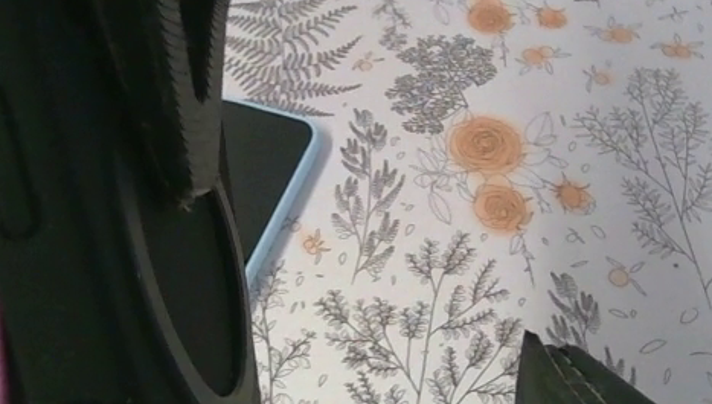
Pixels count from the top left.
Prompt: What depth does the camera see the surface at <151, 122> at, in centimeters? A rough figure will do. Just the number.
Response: 9

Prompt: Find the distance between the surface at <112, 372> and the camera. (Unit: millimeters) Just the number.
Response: 77

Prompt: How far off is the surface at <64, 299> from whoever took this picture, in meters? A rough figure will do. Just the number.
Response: 0.07

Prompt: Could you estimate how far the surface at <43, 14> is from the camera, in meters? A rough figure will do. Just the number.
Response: 0.07

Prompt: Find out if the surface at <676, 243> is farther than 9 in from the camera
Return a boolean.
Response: True

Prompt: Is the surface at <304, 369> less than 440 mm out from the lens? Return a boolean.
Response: True

